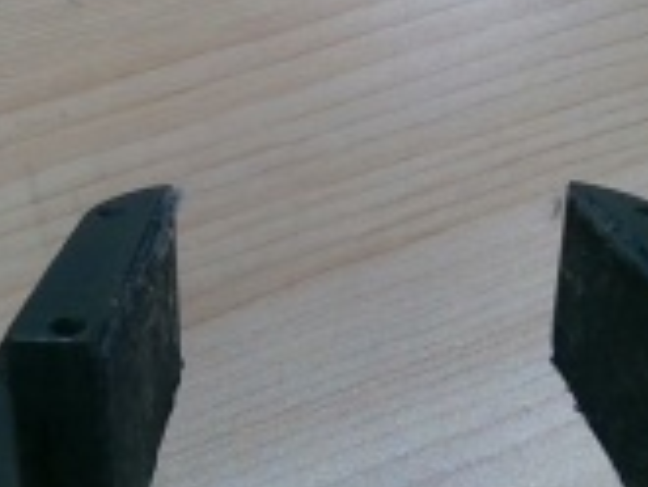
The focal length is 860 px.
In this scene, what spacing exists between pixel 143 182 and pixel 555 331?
0.11 meters

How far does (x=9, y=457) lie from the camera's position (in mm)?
63

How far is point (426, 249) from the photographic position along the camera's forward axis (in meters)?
0.19

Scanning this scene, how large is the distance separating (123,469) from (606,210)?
0.06m

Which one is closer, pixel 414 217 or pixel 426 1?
pixel 414 217

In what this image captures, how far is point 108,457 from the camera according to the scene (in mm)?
75

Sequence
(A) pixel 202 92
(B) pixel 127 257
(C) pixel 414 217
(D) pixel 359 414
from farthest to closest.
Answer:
(A) pixel 202 92 > (C) pixel 414 217 > (D) pixel 359 414 > (B) pixel 127 257

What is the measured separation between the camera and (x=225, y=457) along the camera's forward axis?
163 mm

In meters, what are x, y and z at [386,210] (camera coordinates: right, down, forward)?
(0.014, -0.008, 0.195)

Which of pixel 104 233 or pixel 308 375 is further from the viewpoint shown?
pixel 308 375

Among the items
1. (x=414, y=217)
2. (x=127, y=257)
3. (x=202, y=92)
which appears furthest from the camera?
(x=202, y=92)

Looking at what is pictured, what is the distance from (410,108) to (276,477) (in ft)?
0.32

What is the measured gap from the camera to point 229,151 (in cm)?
20.4

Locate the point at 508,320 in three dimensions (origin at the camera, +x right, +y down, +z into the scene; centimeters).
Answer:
(3.8, 1.6, 18.0)

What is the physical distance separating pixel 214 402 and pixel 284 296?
0.03m

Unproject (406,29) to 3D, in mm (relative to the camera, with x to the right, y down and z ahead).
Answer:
(22, -58, 228)

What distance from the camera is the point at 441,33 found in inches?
8.97

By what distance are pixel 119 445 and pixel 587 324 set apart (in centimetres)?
5.4

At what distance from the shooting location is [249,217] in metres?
0.19

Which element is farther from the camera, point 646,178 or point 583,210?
point 646,178

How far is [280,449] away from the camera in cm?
16.4

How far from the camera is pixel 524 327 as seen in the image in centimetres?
17.9

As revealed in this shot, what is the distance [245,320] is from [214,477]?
3.4cm
